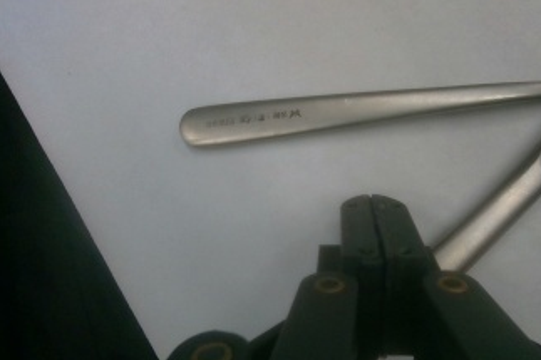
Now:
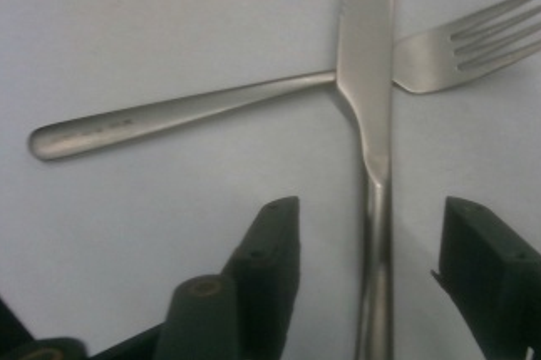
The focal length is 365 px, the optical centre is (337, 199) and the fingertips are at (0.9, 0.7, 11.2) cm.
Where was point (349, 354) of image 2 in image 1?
out of view
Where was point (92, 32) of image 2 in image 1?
[265, 10]
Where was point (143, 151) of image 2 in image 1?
[304, 149]
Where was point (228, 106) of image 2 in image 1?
[411, 109]
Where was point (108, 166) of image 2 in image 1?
[262, 161]
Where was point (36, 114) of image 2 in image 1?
[192, 93]
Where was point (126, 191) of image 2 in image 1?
[278, 193]
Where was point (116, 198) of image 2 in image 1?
[265, 199]
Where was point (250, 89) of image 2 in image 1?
[442, 92]
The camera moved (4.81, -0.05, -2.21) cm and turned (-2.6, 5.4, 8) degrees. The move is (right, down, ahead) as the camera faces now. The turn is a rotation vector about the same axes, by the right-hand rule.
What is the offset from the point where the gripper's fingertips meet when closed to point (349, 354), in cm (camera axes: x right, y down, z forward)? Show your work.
Same point in image 1: out of view, so can't triangulate
Depth by eye ≈ 13.2 cm
Right of the camera = (x - centre x) × depth / focal length = (349 - 337) × 13.2 / 365 = 0.4 cm
Down from the camera = (y - centre y) × depth / focal length = (354 - 199) × 13.2 / 365 = 5.6 cm
From the fingertips = (right, down, depth) - fingertips = (0.4, 5.6, 13.2) - (0.9, 0.7, 11.2) = (-0.5, 4.9, 2.0) cm
If I closed now, would that point be between the fingertips? no
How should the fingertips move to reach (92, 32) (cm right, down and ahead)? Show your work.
Same point in image 1: (265, 10)
Lens distortion: small
With the camera's turn undone = (265, 10) rotated by (2.6, -5.4, -8) degrees = (198, -2)
Parallax in x = 198 - 92 = 106 px
Pixels from centre = 198 - 337 = -139 px
Depth = (focal length × move right - pixels from centre × move ahead) / parallax = (365 × 4.81 - (-139) × (-2.21)) / 106 = (1755.65 - 307.19) / 106 = 1448.46 / 106 = 13.7 cm
Right of the camera = (x - centre x) × depth / focal length = (92 - 337) × 13.7 / 365 = -9.2 cm
Down from the camera = (y - centre y) × depth / focal length = (32 - 199) × 13.7 / 365 = -6.3 cm
From the fingertips = (right, down, depth) - fingertips = (-9.2, -6.3, 13.7) - (0.9, 0.7, 11.2) = (-10.1, -7.0, 2.5) cm
If I closed now, would that point be between the fingertips? no
